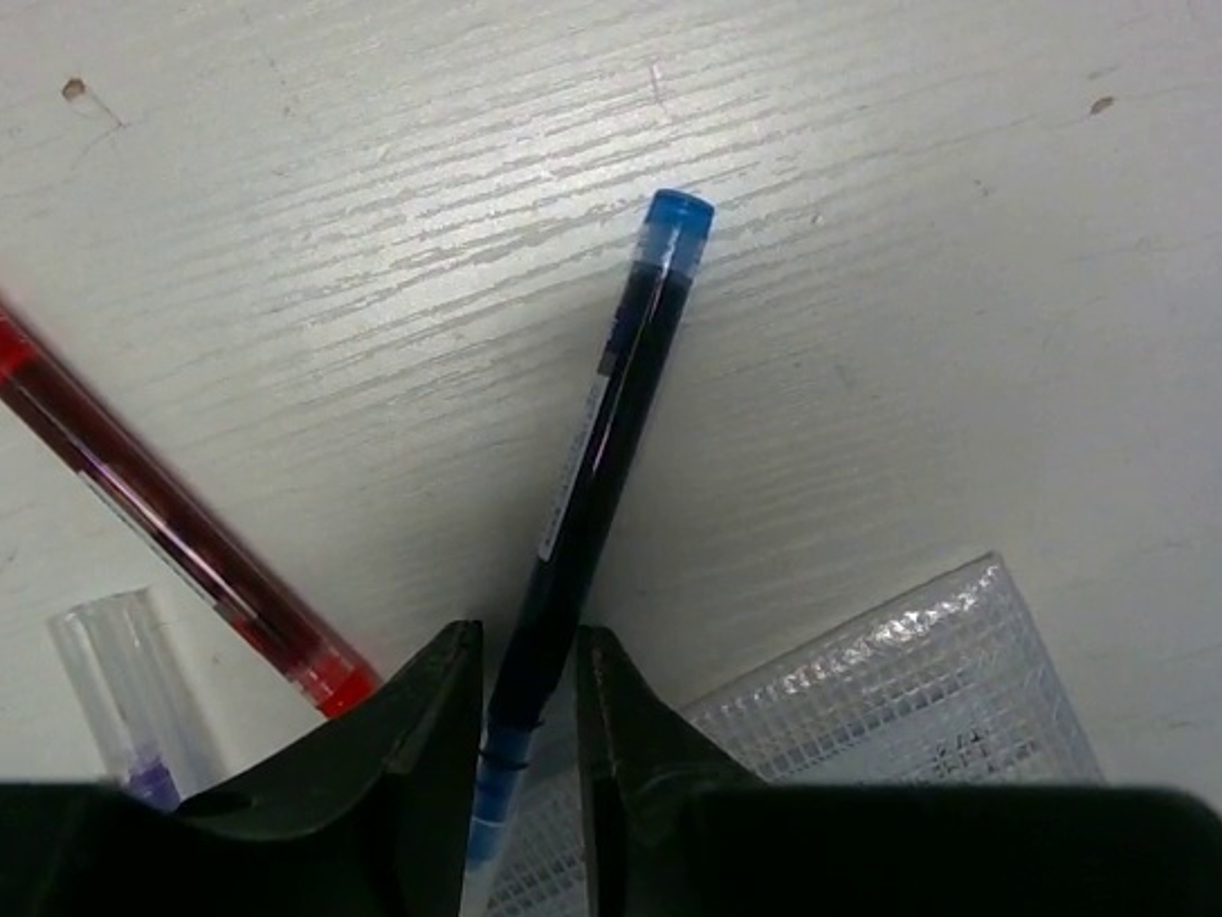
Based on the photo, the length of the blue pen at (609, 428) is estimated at 0.120 metres.
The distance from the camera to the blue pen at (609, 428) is 0.137 metres.
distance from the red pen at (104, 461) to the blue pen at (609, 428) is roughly 0.082 metres
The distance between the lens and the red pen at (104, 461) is 0.142 metres.
